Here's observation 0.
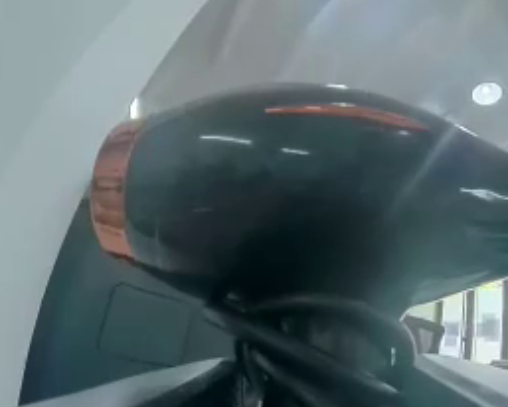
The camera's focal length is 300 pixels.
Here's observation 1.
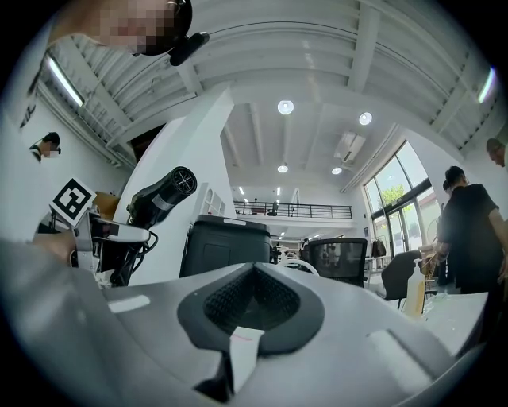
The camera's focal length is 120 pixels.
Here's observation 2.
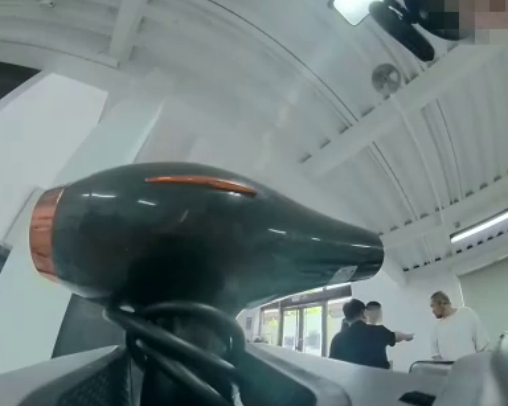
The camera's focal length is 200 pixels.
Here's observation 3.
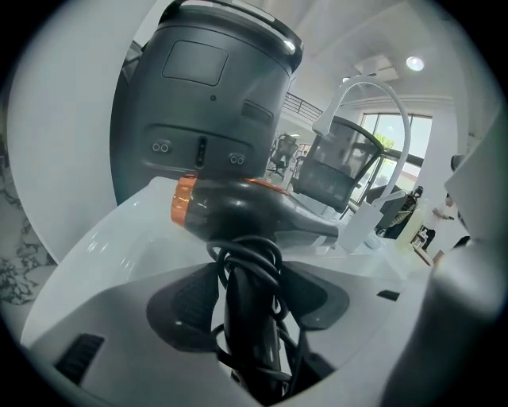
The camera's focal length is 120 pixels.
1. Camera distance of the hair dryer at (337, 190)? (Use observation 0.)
8.4 centimeters
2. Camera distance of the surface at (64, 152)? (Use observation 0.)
33.7 centimeters
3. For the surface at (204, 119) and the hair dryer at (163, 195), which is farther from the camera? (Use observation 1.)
the surface at (204, 119)
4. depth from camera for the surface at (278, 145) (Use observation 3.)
305.5 centimeters
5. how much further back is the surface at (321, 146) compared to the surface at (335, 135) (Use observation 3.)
9.5 centimeters
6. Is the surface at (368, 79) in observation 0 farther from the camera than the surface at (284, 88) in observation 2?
yes
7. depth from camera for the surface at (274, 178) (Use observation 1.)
677.9 centimeters
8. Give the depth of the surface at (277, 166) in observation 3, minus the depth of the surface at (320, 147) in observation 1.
-166.5 centimeters
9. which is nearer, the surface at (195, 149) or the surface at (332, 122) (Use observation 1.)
the surface at (195, 149)
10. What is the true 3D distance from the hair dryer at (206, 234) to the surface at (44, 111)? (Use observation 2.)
197.8 centimeters
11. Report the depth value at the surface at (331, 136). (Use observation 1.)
439.0 centimeters
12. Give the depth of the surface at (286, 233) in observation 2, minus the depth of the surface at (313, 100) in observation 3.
-342.8 centimeters
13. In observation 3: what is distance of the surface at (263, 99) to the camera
30.9 centimeters
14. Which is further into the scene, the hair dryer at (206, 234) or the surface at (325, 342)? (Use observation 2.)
the surface at (325, 342)
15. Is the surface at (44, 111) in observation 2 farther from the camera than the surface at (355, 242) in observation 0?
yes
